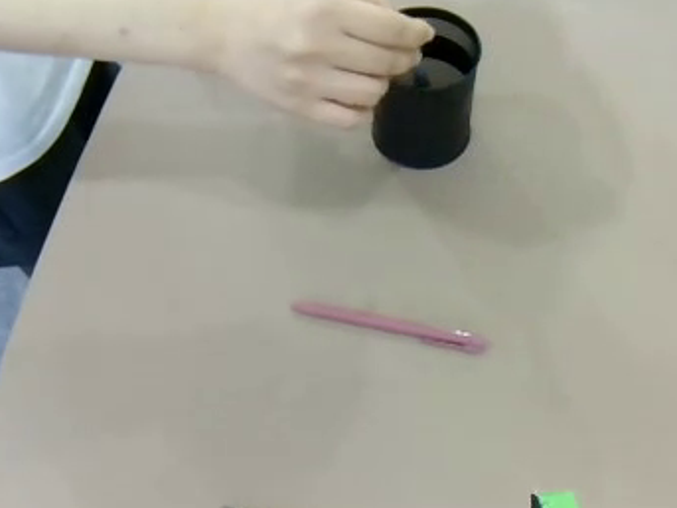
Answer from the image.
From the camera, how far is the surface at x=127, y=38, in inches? About 17.7 in.
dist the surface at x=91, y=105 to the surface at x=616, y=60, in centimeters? About 60.8 cm.
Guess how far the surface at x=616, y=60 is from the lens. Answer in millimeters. About 615 mm.
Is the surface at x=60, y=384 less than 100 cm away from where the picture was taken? Yep.
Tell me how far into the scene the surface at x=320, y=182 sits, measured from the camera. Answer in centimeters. About 57.4 cm.
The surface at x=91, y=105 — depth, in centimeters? About 85.0 cm.
